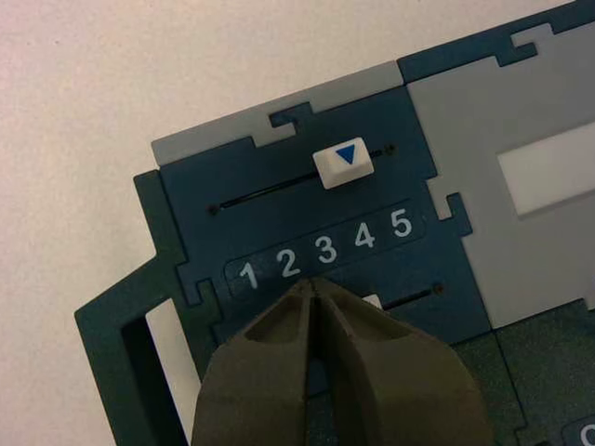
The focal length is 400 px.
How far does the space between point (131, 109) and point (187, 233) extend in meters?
0.129

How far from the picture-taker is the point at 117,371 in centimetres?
14.6

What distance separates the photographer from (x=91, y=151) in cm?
23.6

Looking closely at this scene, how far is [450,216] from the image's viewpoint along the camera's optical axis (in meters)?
0.153

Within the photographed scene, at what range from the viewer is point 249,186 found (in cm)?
15.0

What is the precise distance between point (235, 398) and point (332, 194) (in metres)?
0.094

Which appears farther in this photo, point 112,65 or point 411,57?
point 112,65

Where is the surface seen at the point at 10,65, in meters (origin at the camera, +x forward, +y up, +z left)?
(0.237, 0.096, 0.174)

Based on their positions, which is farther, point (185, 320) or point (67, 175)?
point (67, 175)

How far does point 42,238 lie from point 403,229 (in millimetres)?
208

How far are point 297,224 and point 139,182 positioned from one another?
61mm

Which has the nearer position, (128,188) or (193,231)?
(193,231)

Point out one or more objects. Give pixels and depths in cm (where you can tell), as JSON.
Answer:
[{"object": "top slider", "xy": [343, 163], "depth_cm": 13.7}, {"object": "bottom slider", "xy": [373, 302]}]

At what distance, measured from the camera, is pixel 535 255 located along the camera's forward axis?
0.507 feet

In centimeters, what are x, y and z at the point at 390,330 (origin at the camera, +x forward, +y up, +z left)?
(9.4, -2.5, -2.2)

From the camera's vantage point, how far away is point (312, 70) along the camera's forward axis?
24.2 cm

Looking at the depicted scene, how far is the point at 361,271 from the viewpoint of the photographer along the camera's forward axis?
0.151m

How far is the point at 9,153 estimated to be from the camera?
9.25 inches
